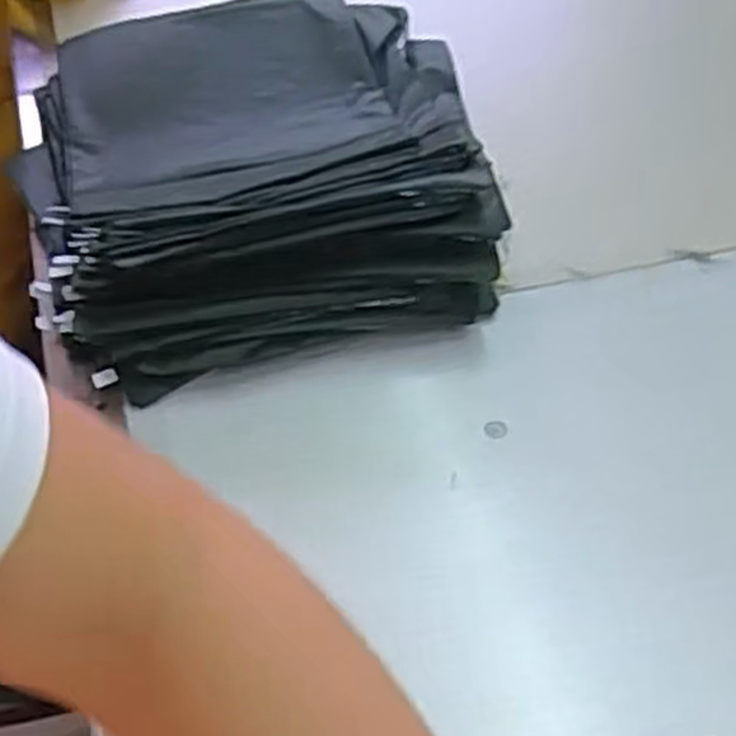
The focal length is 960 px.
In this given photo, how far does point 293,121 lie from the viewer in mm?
803

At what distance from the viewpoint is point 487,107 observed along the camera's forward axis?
1.167 metres

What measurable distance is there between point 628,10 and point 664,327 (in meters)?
0.619

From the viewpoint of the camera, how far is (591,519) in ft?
2.006

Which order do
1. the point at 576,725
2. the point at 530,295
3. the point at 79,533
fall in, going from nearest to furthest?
1. the point at 79,533
2. the point at 576,725
3. the point at 530,295

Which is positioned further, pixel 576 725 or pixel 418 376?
pixel 418 376

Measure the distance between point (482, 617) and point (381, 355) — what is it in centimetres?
20.2

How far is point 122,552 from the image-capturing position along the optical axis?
0.242 m

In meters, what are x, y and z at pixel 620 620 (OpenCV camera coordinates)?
(0.141, 0.145, 0.563)

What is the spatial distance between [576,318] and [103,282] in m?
0.334

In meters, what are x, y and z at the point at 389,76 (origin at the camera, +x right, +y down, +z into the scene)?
(0.013, -0.238, 0.828)

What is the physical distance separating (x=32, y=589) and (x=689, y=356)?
0.543 m

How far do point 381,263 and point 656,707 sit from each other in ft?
1.057

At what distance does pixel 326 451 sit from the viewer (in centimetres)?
62.9

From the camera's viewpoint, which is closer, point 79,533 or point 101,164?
point 79,533

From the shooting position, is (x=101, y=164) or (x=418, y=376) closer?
(x=418, y=376)

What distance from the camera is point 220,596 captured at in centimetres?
24.7

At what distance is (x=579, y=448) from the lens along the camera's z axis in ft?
2.112

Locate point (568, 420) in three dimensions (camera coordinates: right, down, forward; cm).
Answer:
(12.8, 3.6, 65.6)

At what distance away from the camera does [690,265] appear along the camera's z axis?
0.759 m

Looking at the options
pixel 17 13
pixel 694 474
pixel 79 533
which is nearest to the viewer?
pixel 79 533

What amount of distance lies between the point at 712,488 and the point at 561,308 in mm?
169

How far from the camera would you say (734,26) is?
1184mm
